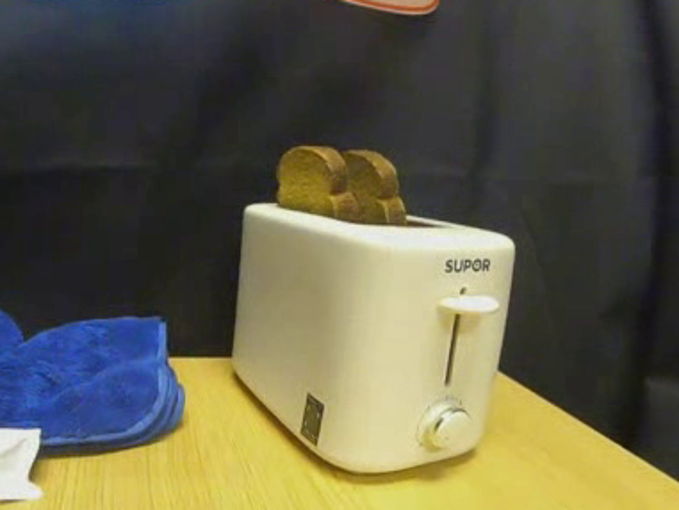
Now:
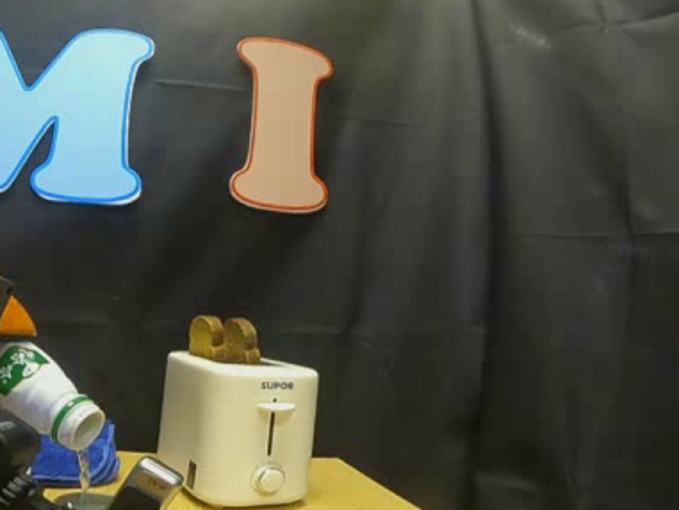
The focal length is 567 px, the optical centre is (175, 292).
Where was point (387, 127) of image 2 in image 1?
out of view
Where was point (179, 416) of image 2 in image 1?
[275, 314]
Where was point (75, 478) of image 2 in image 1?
[117, 436]
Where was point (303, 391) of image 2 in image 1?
[500, 273]
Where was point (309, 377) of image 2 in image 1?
[503, 248]
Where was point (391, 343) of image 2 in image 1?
[533, 199]
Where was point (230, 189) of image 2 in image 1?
out of view
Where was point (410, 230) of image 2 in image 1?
[548, 52]
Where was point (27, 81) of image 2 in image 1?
out of view
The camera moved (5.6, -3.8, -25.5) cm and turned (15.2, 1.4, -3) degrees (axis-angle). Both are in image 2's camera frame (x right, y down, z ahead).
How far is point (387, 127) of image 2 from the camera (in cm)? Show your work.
Match in image 1: out of view, so can't triangulate
Depth by eye: about 82.4 cm
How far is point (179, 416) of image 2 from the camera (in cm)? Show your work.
Match in image 1: (275, 314)
Lens distortion: too large to triangulate
Depth by eye: about 63.4 cm
